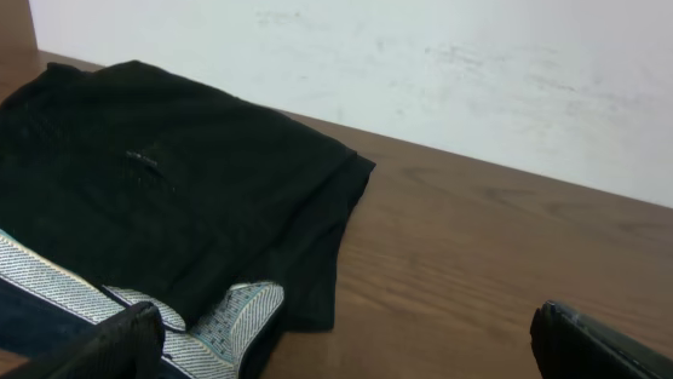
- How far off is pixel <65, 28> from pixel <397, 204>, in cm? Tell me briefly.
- Roughly 57.3cm in a straight line.
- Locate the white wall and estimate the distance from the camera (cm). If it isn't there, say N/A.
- <446, 49>, 53.8cm
